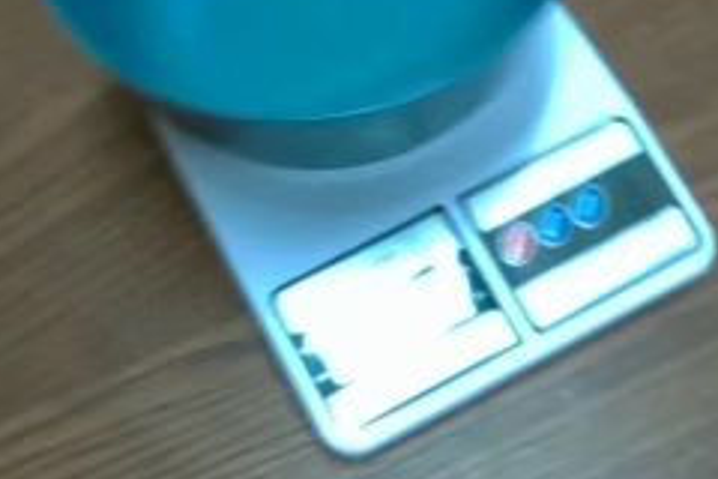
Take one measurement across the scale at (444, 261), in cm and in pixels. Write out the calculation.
Actual span ≈ 15.3 cm
Edge pixels: (242, 295), (626, 94)
Span in the image = √((626 - 242)² + (295 - 94)²) = 433 px
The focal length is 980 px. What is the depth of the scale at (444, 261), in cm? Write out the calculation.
Depth = focal length × actual span / span in the image = 980 × 15.3 / 433 = 34.6 cm
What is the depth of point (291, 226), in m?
0.336
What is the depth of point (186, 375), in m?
0.344
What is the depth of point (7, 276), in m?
0.359
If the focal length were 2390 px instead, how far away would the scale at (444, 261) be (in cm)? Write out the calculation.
Depth = focal length × actual span / span in the image = 2390 × 15.3 / 433 = 84.5 cm
